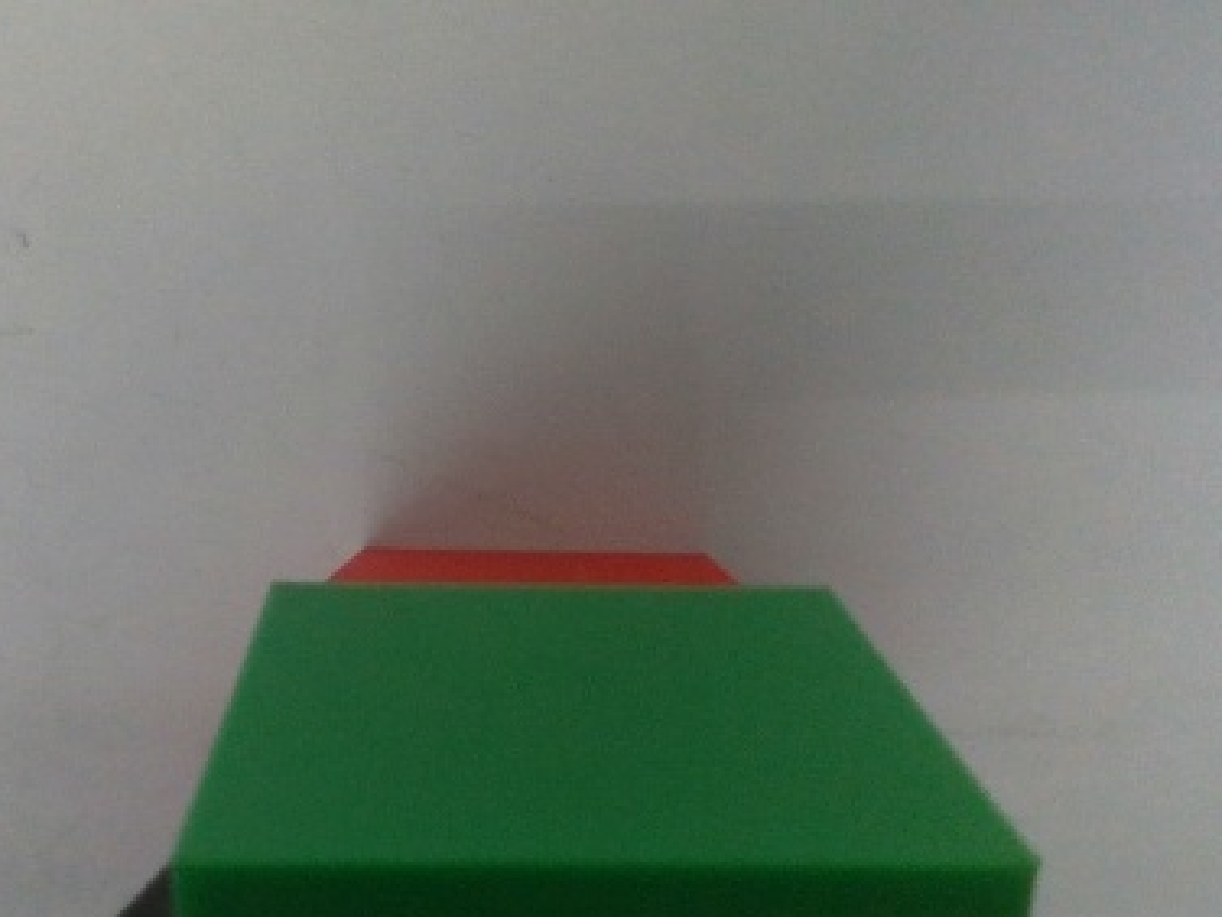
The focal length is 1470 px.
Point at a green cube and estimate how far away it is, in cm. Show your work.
Location: (602, 863)
Edge pixels: (173, 876), (1035, 876)
Apparent size = 1035 - 173 = 862 px
Physical size ≈ 5.0 cm
Distance from the camera = focal length × physical size / apparent size = 1470 × 5.0 / 862 = 8.5 cm
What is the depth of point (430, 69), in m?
0.195
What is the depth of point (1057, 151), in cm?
19.6
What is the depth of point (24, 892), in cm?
20.8
